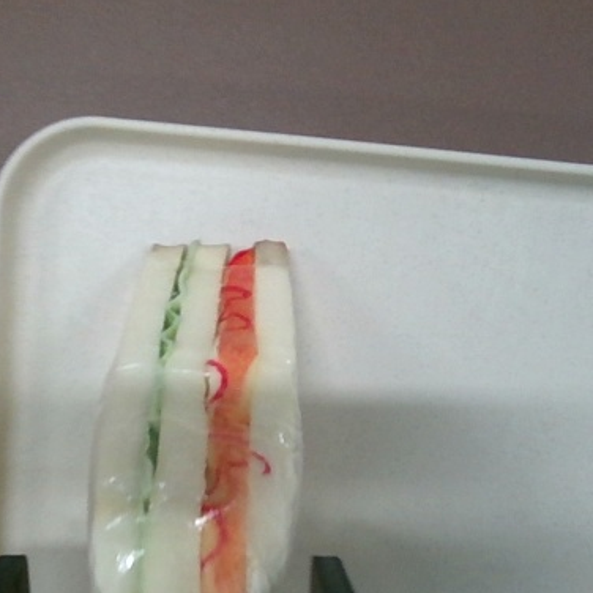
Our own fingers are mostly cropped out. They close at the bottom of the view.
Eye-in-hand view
Going by the hand-eye camera, the hand must shift toward the separate filling layers located at (224, 451) up.
To line up with the separate filling layers located at (224, 451), the gripper must shift right.
